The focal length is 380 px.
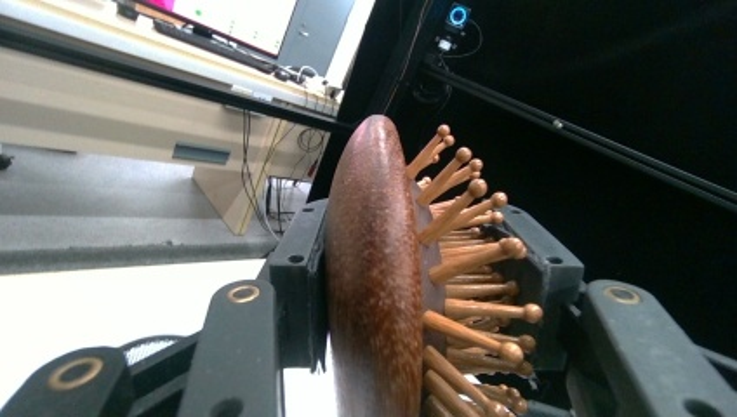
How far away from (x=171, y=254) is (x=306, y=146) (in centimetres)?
71.9

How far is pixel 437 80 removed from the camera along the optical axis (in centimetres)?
143.9

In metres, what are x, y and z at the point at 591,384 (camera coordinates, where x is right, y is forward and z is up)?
(0.043, 0.073, -0.034)

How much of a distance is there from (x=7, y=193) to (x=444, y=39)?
1673mm

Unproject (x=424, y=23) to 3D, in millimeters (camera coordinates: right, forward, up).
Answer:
(197, 1330, 656)

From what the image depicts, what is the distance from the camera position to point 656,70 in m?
1.00

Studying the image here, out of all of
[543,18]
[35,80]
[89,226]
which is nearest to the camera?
[35,80]

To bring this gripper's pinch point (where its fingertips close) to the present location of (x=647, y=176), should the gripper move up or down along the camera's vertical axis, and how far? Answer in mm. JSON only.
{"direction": "up", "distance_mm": 94}

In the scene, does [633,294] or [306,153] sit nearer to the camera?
[633,294]

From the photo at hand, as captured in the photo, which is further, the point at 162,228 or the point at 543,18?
the point at 162,228

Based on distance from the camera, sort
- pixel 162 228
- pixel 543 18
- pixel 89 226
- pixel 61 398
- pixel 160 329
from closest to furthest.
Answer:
pixel 61 398, pixel 160 329, pixel 543 18, pixel 89 226, pixel 162 228

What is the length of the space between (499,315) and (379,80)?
4.657ft

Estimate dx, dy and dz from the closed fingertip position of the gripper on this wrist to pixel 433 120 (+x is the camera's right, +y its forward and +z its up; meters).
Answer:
(0.242, 1.367, 0.353)

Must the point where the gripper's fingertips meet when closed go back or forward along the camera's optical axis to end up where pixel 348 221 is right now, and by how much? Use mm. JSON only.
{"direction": "back", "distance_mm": 35}

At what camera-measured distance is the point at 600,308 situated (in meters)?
0.07

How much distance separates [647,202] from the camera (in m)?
1.00

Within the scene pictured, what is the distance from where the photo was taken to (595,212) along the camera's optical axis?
109.6 centimetres

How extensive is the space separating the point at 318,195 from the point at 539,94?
0.89m

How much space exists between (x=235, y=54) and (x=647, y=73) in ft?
4.58

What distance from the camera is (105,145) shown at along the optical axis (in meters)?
1.24

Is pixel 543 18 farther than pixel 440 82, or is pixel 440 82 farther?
pixel 440 82

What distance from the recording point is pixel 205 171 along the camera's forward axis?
191.3cm

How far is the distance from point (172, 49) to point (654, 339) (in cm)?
140.3

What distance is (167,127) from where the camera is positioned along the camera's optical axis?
131.9cm

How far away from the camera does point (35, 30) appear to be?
931 mm

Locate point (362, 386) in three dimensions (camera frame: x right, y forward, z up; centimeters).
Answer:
(-0.1, 6.9, -3.3)

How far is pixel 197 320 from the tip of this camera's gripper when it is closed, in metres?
0.38
